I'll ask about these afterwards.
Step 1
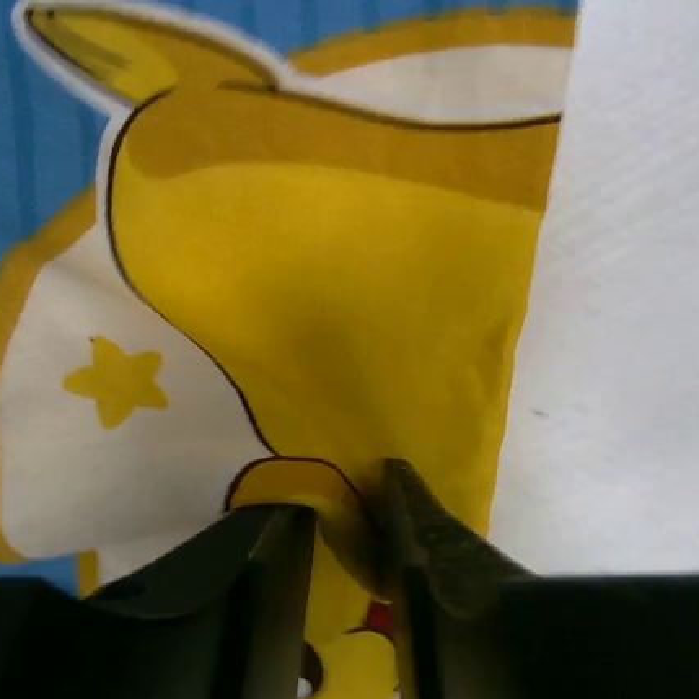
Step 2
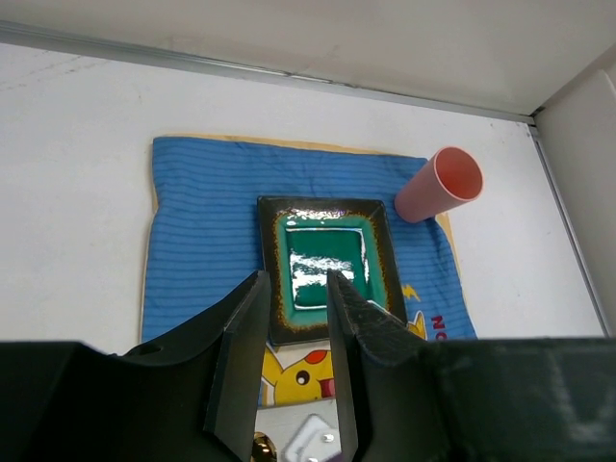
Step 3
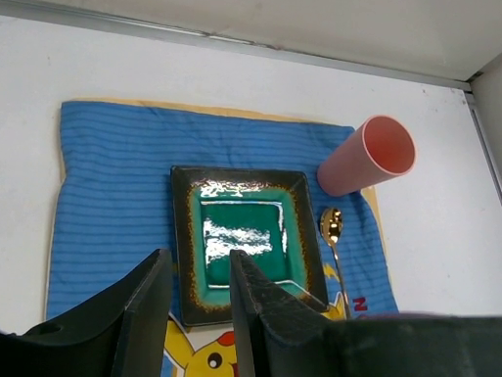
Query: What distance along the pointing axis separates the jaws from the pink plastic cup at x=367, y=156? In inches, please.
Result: Something like 10.9 inches.
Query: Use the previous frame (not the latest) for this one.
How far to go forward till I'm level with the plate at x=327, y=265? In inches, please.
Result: Around 9.1 inches to go.
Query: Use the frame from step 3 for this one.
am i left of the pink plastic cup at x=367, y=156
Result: Yes
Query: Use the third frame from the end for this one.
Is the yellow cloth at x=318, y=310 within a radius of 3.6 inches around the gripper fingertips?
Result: Yes
